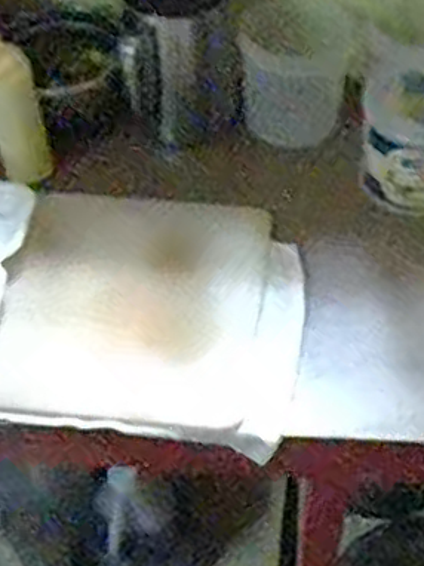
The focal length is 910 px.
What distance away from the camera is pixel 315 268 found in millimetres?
855

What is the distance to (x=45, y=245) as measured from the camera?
82.8 centimetres

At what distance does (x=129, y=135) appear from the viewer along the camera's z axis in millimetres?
951

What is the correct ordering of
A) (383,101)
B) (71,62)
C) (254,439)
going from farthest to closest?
(71,62), (383,101), (254,439)

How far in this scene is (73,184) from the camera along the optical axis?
0.966 meters

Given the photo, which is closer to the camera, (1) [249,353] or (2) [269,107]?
(1) [249,353]

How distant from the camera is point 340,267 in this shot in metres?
0.856

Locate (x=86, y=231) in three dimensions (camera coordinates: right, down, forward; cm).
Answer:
(-11.5, -4.7, 84.7)

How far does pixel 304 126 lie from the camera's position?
1007mm

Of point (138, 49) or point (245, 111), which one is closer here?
point (138, 49)

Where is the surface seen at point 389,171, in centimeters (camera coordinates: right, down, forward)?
(16.7, -10.5, 85.8)

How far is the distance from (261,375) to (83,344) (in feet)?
0.520

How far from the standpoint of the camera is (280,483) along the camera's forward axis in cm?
121.7

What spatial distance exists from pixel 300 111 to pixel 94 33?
9.21 inches

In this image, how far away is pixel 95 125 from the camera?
93.5 cm

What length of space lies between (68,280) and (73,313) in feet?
0.111

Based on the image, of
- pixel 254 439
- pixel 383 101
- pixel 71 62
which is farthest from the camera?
pixel 71 62

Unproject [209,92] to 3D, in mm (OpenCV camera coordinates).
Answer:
(-2, -197, 952)

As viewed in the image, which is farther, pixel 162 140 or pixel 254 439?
pixel 162 140

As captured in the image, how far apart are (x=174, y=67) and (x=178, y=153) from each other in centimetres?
9.8

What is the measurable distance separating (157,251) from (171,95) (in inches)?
7.13

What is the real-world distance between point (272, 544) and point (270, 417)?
533mm

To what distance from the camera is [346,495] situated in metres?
1.242
